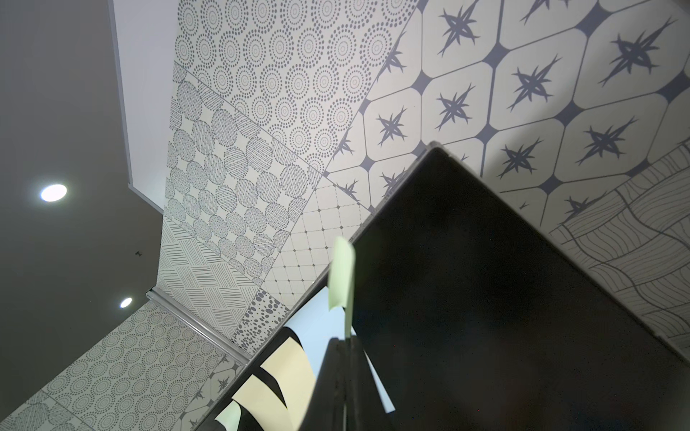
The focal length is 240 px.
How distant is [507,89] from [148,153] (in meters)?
0.924

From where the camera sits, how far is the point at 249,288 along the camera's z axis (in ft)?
2.386

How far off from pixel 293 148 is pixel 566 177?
1.374ft

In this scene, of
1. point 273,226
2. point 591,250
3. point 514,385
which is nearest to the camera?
point 514,385

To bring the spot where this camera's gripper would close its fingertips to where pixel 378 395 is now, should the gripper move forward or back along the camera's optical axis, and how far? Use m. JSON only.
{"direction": "back", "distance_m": 0.029}

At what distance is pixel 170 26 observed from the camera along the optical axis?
51.7 centimetres

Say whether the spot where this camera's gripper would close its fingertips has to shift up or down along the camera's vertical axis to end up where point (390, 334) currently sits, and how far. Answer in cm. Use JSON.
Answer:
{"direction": "down", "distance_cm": 2.5}

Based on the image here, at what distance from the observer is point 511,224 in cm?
11.7

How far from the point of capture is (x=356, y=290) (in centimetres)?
15.4

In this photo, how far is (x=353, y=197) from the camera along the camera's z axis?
45.6 centimetres

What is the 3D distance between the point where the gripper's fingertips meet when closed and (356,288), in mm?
58

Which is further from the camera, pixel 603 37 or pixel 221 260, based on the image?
pixel 221 260

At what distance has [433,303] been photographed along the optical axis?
0.468 feet

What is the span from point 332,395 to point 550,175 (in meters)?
0.404

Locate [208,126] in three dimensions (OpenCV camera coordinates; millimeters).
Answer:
(-271, -161, 492)

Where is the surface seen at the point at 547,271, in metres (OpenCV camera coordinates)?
(0.103, 0.028, 0.120)

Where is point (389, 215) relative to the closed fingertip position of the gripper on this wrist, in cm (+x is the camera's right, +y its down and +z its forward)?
(2.5, -4.8, 3.6)

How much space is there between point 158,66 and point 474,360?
31.19 inches

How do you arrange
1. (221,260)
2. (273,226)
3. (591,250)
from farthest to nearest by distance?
(221,260), (273,226), (591,250)

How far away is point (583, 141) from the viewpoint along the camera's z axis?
0.996 ft

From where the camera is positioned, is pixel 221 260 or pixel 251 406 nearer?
pixel 251 406

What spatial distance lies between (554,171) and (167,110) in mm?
836

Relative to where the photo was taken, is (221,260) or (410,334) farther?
(221,260)

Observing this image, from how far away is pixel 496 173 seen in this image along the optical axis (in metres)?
0.354

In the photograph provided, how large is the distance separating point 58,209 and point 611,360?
2585mm

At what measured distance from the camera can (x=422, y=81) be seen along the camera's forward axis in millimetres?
333

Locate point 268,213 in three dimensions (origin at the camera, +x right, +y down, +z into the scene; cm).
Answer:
(-16.7, 0.4, 55.0)
